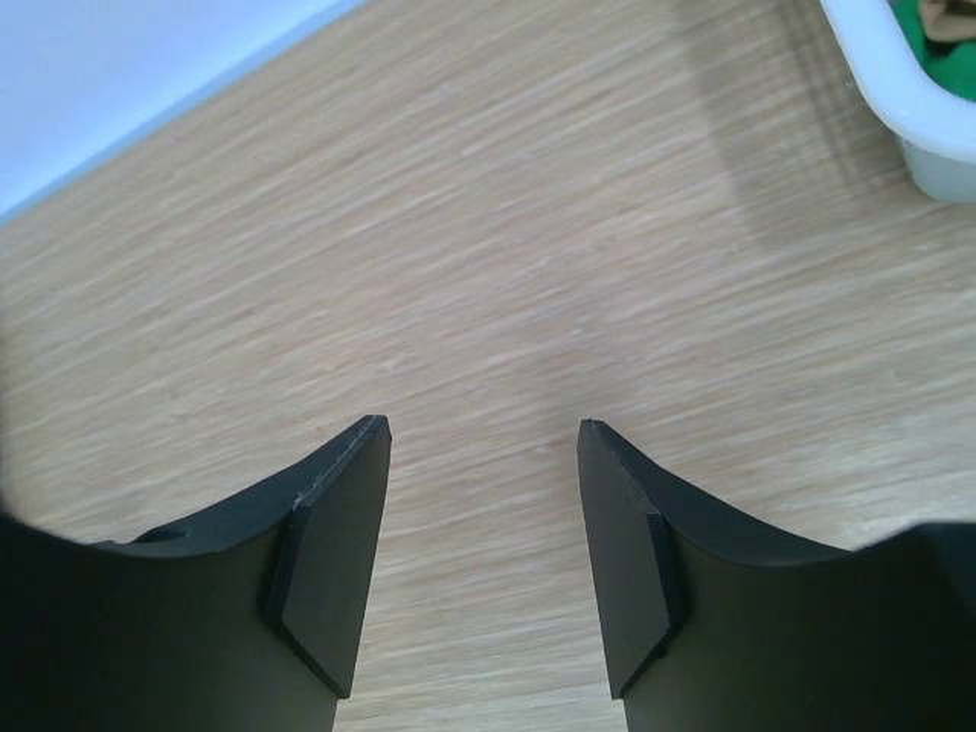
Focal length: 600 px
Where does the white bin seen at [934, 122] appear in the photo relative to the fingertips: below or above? Above
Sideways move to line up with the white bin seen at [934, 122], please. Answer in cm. Right by 11.2 cm
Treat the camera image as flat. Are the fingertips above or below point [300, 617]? Above
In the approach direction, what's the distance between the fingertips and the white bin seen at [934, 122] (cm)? Approximately 5.7 cm
